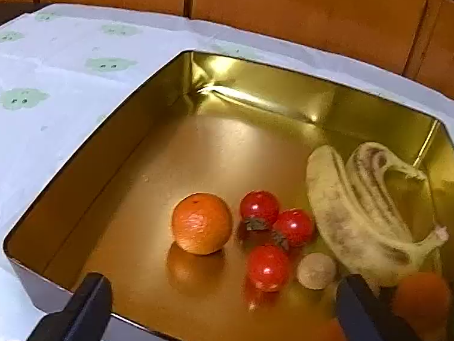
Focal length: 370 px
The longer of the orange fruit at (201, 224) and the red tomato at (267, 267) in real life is the orange fruit.
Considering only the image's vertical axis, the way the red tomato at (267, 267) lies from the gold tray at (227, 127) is down.
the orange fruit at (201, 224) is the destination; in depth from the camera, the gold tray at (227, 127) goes closer
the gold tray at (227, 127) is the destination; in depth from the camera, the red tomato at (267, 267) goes farther
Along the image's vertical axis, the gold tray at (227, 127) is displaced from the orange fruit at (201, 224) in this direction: up.
